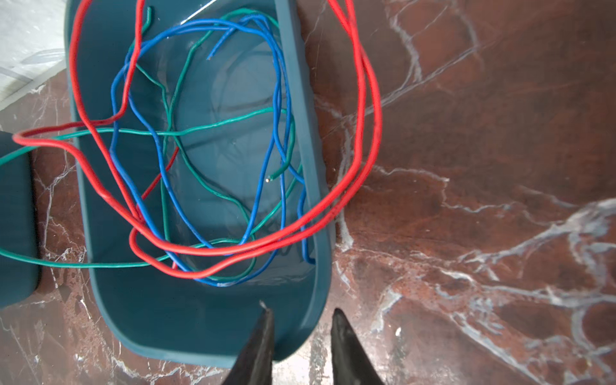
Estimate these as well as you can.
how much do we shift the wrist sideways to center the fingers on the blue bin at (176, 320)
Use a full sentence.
The lateral move that lines the hand up with the blue bin at (176, 320) is 0.079 metres to the left.
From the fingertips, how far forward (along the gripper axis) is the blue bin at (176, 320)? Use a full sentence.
In the gripper's forward direction, the gap from the tips to the blue bin at (176, 320) measures 0.030 metres.
